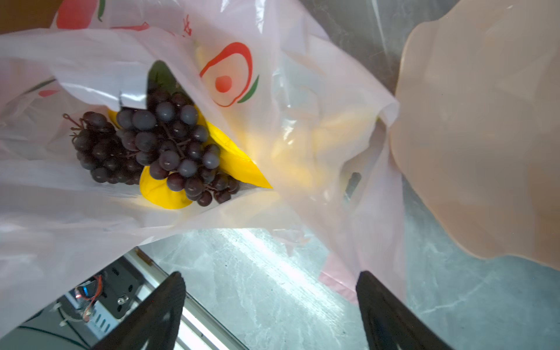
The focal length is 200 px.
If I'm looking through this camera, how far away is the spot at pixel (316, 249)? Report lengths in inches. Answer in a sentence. In this image, the depth of the spot at pixel (316, 249) is roughly 10.0 inches.
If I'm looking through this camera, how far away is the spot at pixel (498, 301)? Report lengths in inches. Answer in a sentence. In this image, the depth of the spot at pixel (498, 301) is roughly 8.5 inches.
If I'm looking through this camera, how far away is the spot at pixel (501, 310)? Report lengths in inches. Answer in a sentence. In this image, the depth of the spot at pixel (501, 310) is roughly 8.5 inches.
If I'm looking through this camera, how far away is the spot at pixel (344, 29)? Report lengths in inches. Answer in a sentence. In this image, the depth of the spot at pixel (344, 29) is roughly 10.1 inches.
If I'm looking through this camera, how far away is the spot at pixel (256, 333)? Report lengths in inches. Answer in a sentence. In this image, the depth of the spot at pixel (256, 333) is roughly 10.3 inches.
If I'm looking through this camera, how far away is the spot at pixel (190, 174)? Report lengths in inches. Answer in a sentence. In this image, the depth of the spot at pixel (190, 174) is roughly 7.7 inches.
